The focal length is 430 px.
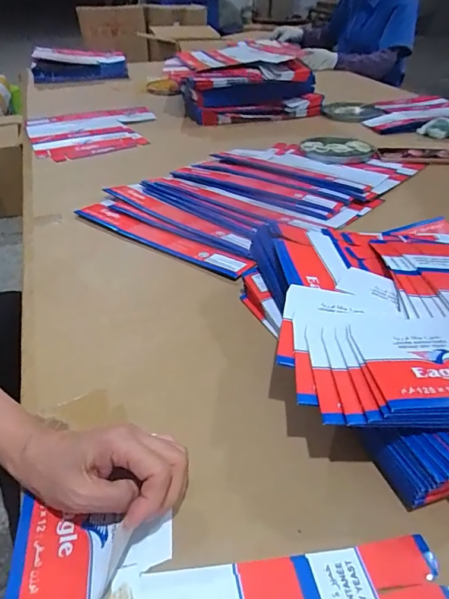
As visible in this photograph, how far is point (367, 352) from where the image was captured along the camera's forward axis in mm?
370

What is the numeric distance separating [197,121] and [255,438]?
3.232 ft

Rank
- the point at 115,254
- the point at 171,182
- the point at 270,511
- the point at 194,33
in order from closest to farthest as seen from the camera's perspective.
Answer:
1. the point at 270,511
2. the point at 115,254
3. the point at 171,182
4. the point at 194,33

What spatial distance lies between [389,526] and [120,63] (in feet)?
5.497

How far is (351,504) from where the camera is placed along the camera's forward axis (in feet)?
1.121

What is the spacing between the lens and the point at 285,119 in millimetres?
1183

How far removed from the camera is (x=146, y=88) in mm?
1402

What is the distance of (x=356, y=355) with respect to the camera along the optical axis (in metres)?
0.370

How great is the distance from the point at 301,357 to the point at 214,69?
103.4 cm

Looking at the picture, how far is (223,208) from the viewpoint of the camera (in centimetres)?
74.8

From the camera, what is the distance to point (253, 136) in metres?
1.117

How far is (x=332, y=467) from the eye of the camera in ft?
1.213

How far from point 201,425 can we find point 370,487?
15.6 cm

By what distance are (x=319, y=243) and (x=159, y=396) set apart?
27.5 cm

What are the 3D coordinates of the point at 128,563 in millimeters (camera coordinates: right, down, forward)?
(-68, 187, 305)

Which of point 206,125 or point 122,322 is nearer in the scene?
point 122,322

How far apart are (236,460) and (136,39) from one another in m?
2.054

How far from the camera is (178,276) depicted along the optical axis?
604mm

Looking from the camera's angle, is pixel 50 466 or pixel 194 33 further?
pixel 194 33

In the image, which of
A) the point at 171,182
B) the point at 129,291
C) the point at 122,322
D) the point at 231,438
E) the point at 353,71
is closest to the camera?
the point at 231,438

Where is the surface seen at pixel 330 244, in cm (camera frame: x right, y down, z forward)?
(13.4, -6.9, 54.4)

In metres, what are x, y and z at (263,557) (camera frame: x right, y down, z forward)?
(0.029, 0.187, 0.313)

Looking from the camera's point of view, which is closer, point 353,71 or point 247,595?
point 247,595
